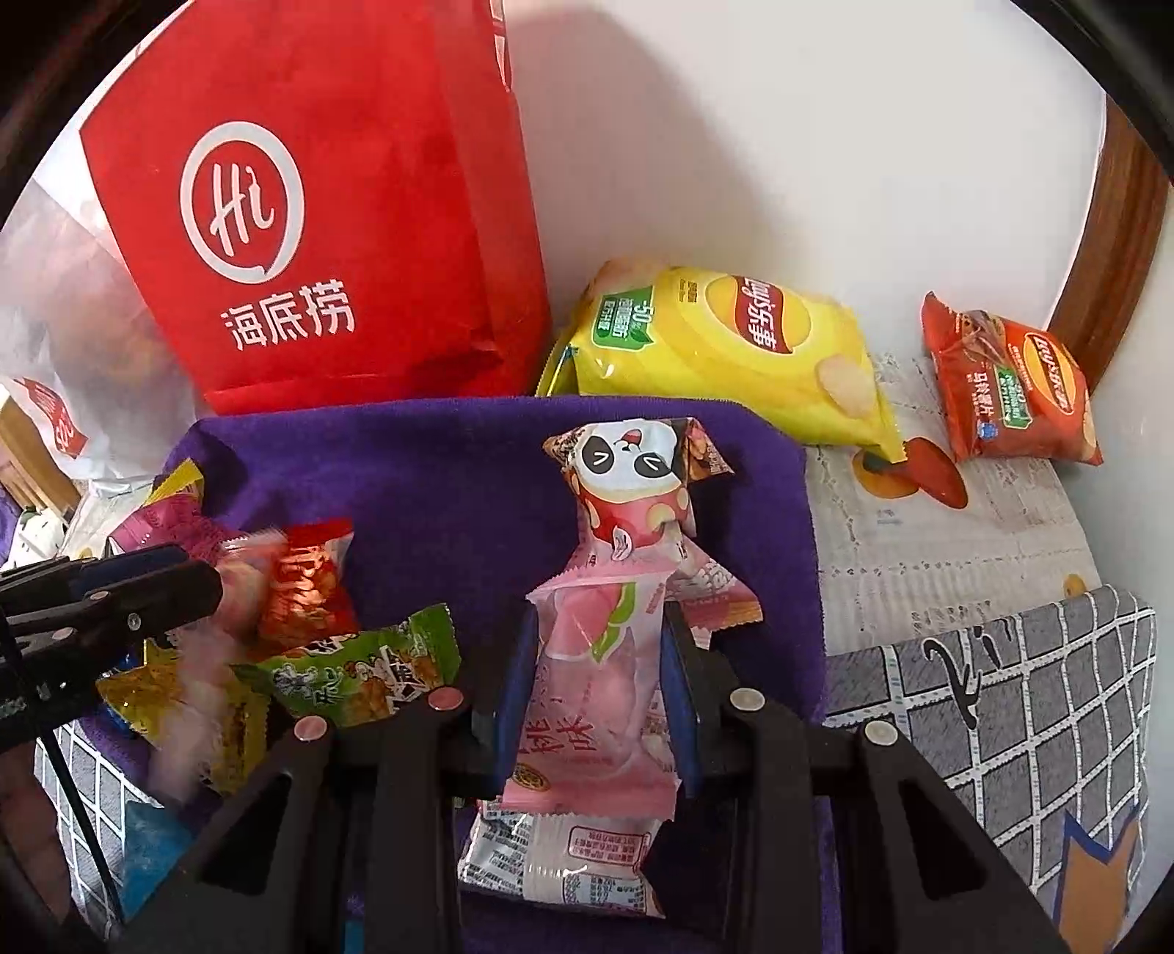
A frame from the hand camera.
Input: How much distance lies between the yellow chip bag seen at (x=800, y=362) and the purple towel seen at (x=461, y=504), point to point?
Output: 17.8 cm.
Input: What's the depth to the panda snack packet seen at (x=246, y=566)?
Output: 14.0 cm.
